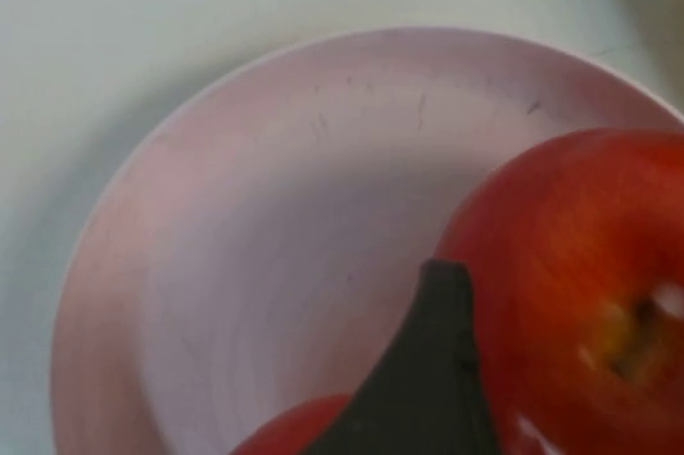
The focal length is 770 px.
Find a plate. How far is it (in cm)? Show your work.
Location: (240, 281)
Endpoints: (53, 408), (540, 45)
Apparent size = √((540 - 53)² + (408 - 45)²) = 607 px
Real size ≈ 15.6 cm
Distance from the camera = focal length × real size / apparent size = 770 × 15.6 / 607 = 19.8 cm
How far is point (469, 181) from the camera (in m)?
0.204
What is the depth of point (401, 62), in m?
0.194
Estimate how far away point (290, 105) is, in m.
0.199
